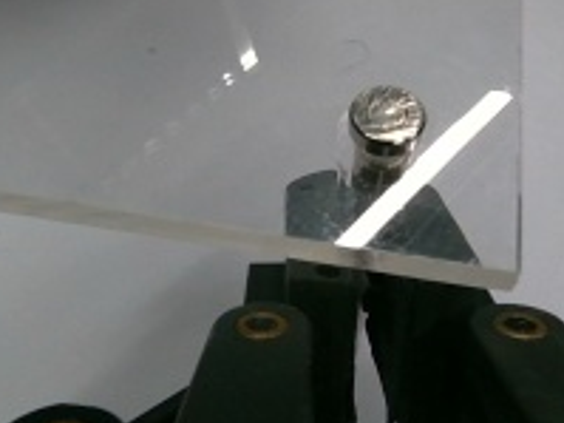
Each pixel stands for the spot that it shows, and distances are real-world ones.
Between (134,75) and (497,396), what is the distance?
0.114 meters

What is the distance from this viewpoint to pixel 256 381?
6.6cm

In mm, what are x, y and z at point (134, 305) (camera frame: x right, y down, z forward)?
(-28, 18, 121)

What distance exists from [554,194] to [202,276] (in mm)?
89

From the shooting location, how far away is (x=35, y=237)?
0.125 metres

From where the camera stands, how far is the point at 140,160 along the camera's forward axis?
137 mm

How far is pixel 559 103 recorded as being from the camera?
0.166 meters

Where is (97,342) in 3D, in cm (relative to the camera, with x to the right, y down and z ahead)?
(-3.4, 2.4, 11.6)

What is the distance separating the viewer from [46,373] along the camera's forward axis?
11.2 cm

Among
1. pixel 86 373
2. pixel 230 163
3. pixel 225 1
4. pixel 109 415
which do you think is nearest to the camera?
pixel 109 415

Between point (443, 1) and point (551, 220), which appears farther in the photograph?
point (443, 1)

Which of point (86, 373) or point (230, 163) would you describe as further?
point (230, 163)

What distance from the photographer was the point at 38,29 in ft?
0.494

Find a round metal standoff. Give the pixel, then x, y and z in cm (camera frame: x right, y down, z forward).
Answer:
(386, 120), at (1.6, -1.3, 9.1)

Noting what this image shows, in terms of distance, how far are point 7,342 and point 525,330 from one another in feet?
0.295

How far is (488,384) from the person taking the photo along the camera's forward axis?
0.069m

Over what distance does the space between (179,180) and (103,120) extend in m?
0.023

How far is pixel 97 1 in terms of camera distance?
0.158 m
